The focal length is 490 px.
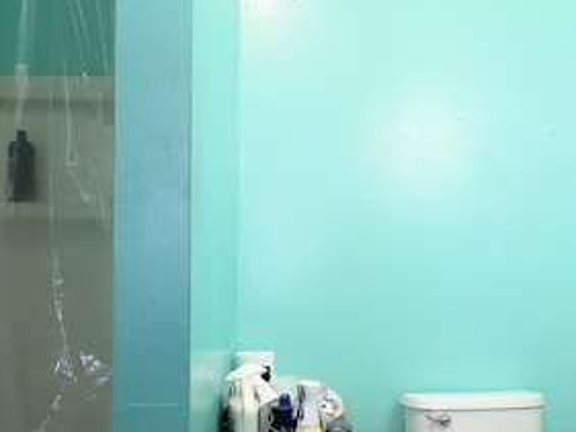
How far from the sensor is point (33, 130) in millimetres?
1040

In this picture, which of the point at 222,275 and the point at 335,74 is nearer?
the point at 222,275

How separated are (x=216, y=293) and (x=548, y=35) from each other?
1395 millimetres

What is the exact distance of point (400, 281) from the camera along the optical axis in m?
1.52

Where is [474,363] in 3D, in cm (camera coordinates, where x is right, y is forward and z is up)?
(59, 145, -48)

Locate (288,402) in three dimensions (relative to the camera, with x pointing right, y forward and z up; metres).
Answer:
(0.00, 1.06, -0.44)

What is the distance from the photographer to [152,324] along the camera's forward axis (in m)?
0.65

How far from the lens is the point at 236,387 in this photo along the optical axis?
1.11 meters

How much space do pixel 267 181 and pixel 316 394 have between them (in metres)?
0.73

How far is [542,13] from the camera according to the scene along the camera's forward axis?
1699 mm

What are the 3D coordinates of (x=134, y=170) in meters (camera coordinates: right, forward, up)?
(-0.20, 0.69, 0.05)

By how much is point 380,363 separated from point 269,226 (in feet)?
1.82

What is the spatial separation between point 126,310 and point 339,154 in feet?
3.52

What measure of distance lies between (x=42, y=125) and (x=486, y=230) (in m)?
1.25

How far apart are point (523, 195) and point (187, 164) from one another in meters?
1.25

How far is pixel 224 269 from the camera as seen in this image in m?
1.16

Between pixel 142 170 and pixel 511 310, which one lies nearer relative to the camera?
pixel 142 170

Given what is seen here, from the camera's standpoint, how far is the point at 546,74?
166cm

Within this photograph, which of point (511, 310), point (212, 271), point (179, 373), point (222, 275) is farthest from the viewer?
point (511, 310)

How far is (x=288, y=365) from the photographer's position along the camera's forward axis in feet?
4.85

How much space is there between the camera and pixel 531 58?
1671mm

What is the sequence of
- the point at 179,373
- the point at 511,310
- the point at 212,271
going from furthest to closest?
the point at 511,310
the point at 212,271
the point at 179,373

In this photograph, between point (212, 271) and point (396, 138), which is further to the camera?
point (396, 138)
